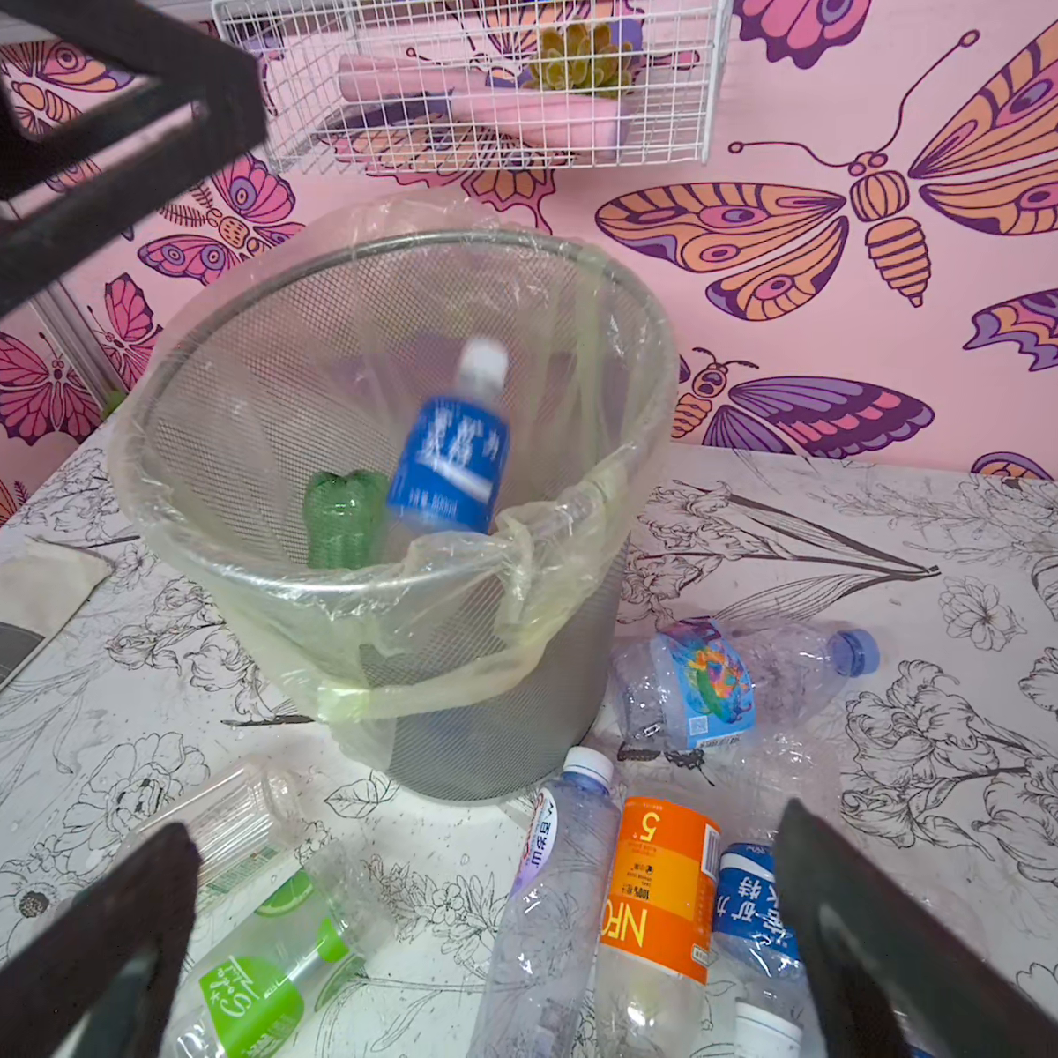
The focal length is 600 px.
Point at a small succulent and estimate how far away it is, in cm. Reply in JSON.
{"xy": [581, 60], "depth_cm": 32.6}
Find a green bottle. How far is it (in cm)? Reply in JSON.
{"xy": [339, 501], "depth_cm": 39.3}
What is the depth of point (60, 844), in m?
0.45
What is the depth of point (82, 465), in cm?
73.8
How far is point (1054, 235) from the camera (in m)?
0.43
